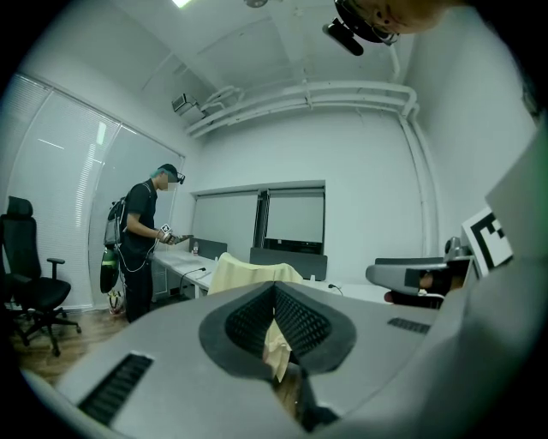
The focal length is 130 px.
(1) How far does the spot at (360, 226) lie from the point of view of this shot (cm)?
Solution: 110.6cm
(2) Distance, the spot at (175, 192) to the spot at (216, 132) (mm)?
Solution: 1376mm
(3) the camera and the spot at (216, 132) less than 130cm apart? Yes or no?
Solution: No
